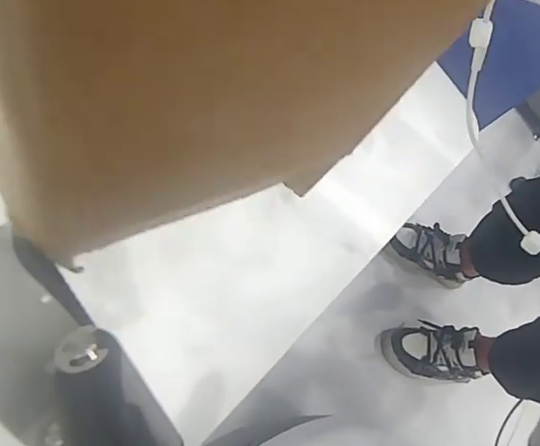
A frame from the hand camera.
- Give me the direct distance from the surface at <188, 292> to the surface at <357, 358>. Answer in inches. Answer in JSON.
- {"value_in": 35.3}
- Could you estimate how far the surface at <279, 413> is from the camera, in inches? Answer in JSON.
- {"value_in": 39.9}
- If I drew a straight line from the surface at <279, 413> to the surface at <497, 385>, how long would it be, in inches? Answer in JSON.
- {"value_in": 26.3}
